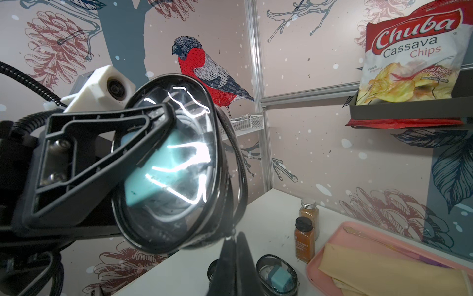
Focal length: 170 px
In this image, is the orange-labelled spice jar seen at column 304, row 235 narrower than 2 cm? No.
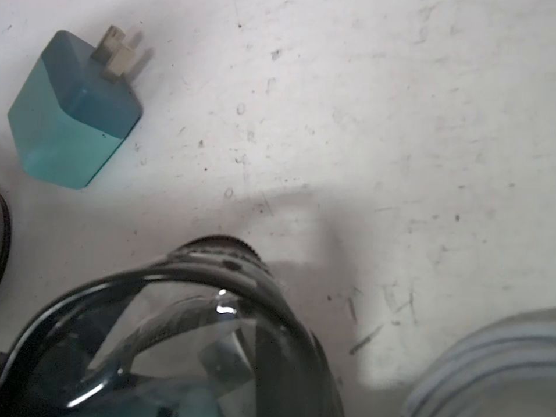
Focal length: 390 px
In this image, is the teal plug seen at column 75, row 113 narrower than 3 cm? No.
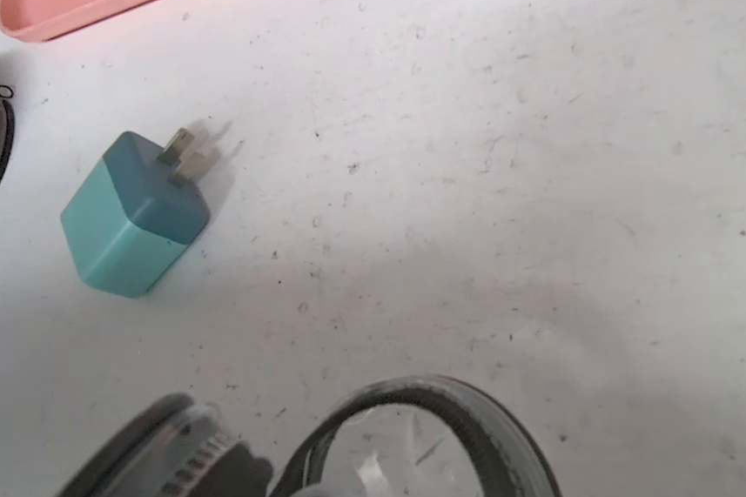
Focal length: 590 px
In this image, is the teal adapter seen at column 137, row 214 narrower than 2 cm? No.
